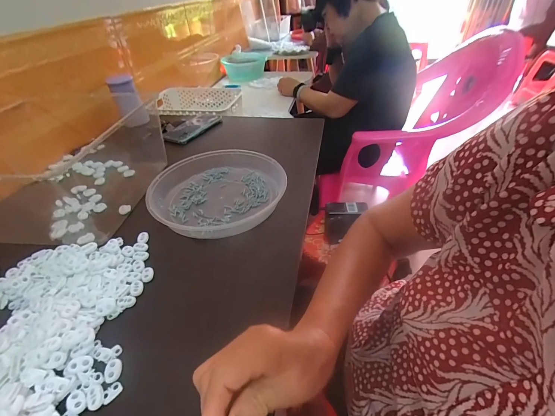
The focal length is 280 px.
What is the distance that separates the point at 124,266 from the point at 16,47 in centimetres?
57.0

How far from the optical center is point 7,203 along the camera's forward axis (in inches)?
17.52

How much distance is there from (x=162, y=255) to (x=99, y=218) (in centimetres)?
16.2

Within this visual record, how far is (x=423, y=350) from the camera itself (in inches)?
9.86

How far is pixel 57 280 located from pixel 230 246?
0.760 ft

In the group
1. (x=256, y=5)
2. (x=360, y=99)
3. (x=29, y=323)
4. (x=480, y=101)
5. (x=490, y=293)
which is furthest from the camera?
(x=256, y=5)

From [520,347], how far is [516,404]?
0.036 metres

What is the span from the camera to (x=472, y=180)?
0.232m

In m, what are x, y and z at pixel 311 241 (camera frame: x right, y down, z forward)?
(0.102, 0.101, 0.836)

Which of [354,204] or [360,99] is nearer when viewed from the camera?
[354,204]

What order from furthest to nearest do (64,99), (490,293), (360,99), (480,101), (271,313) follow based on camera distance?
(360,99), (480,101), (64,99), (271,313), (490,293)

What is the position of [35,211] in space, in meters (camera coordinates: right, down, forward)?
(-0.387, 0.005, 0.444)

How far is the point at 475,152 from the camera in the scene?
23.1 centimetres

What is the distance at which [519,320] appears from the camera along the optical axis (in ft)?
0.608

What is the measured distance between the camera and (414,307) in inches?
10.48

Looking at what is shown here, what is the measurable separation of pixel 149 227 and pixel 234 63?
1.326 meters

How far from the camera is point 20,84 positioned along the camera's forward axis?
57.9 centimetres

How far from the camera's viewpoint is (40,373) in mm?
271

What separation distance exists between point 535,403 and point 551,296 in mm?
72

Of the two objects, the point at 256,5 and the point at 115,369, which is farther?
the point at 256,5

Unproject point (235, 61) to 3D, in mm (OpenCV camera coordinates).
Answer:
(-230, -804, 1520)

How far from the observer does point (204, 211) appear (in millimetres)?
480
